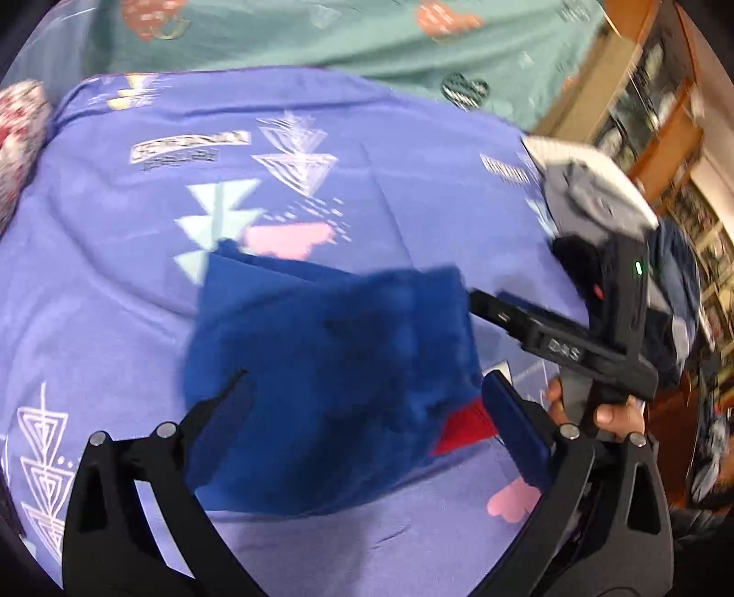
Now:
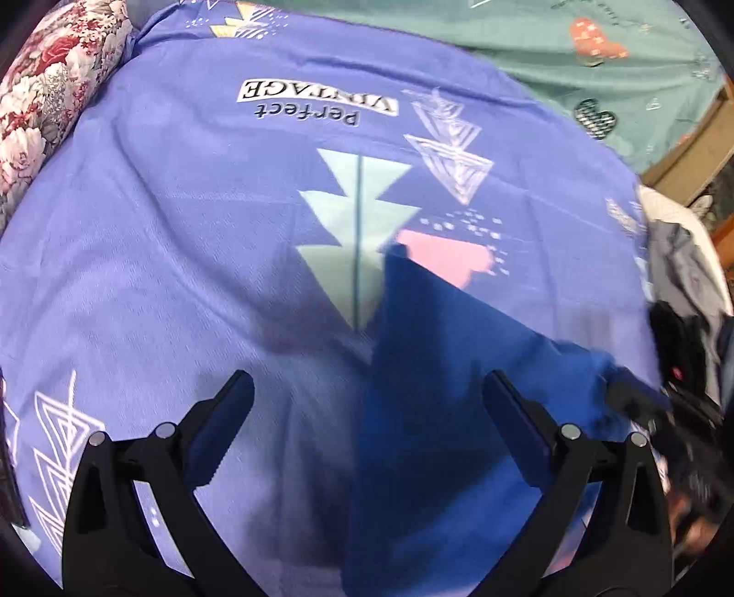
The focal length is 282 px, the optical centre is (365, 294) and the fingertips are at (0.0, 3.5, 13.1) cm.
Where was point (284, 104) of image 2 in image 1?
[163, 158]
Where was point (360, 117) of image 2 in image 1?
[220, 153]
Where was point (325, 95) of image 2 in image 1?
[192, 143]
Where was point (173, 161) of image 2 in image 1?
[93, 219]
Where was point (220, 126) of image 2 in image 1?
[121, 185]
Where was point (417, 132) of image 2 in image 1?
[265, 151]
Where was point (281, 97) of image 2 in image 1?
[161, 153]
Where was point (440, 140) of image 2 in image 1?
[286, 151]
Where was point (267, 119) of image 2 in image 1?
[152, 172]
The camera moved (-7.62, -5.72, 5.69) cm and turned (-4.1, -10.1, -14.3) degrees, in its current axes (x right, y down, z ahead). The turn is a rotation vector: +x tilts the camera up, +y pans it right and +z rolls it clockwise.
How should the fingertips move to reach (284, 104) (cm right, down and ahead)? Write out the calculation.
Same point in image 1: (163, 158)
Lens distortion: too large to triangulate
Depth ≈ 22.4 cm
Right of the camera ≈ -8.0 cm
Down from the camera ≈ -18.6 cm
Offset = (right, down, depth) - fingertips = (-8.0, -18.6, 22.4) - (0.0, 3.5, 13.1) = (-8.0, -22.1, 9.3) cm
Between the fingers? no
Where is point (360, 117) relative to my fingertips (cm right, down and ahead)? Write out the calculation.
Same point in image 1: (220, 153)
Lens distortion: too large to triangulate
Depth ≈ 24.2 cm
Right of the camera ≈ -0.5 cm
Down from the camera ≈ -17.5 cm
Offset = (right, down, depth) - fingertips = (-0.5, -17.5, 24.2) - (0.0, 3.5, 13.1) = (-0.5, -21.0, 11.1) cm
Between the fingers? no
